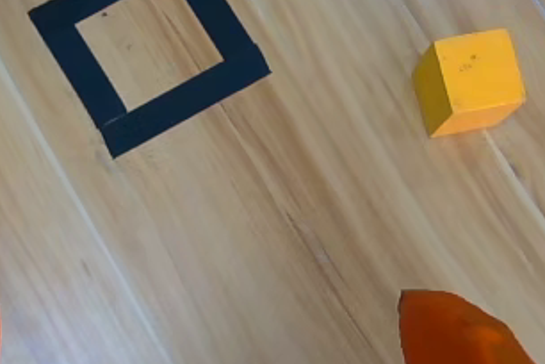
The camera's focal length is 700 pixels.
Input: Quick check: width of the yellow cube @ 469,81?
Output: 5.4 centimeters
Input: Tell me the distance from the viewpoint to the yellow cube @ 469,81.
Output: 35.3 centimeters
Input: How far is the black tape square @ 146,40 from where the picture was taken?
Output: 39.9 centimeters
